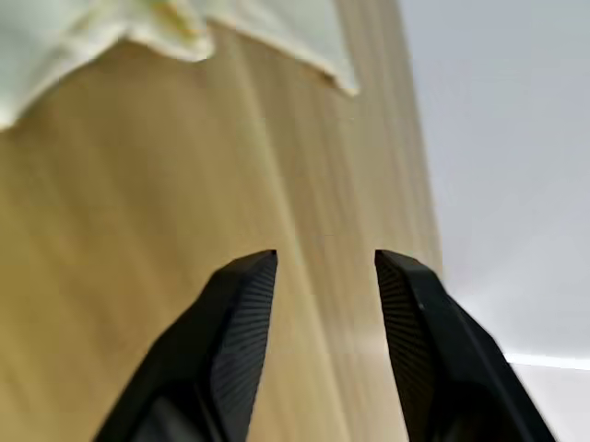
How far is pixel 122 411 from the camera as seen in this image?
49 millimetres

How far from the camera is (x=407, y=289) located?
6.8cm

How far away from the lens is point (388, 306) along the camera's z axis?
80 mm

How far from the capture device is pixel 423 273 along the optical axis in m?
0.072
